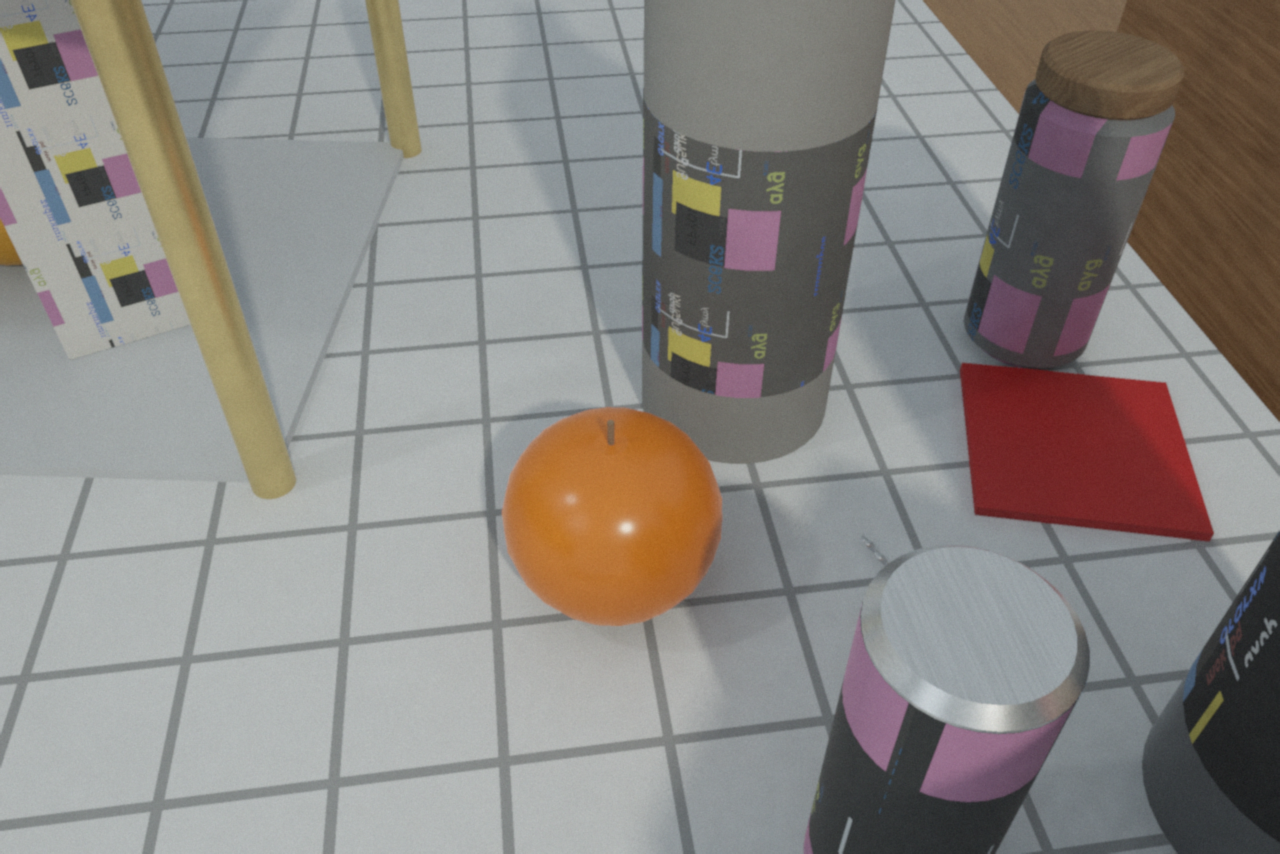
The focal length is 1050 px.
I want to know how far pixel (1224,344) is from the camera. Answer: around 101.1 cm
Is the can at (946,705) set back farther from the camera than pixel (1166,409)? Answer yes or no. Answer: no
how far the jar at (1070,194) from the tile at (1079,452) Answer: around 11.3 cm
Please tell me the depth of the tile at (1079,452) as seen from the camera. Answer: around 46.9 cm
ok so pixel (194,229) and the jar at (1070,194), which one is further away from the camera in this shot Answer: the jar at (1070,194)
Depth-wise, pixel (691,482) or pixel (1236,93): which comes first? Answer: pixel (691,482)
